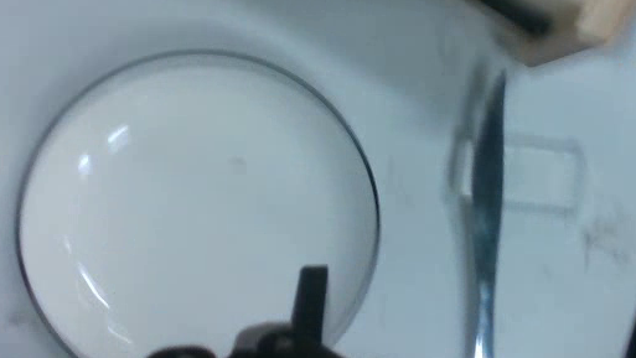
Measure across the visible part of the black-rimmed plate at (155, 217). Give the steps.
Actual size ≈ 18.4 cm
Edges: (17, 253), (370, 167)
Size in the image = √((370 − 17)² + (253 − 167)²) = 363 px
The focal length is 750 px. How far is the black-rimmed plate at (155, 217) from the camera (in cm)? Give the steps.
Distance = focal length × actual size / size in the image = 750 × 18.4 / 363 = 38.0 cm
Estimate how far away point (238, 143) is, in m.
0.401
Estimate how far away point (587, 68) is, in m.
0.419
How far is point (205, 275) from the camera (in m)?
0.400
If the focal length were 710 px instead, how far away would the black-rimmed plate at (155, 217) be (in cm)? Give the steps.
Distance = focal length × actual size / size in the image = 710 × 18.4 / 363 = 36.0 cm
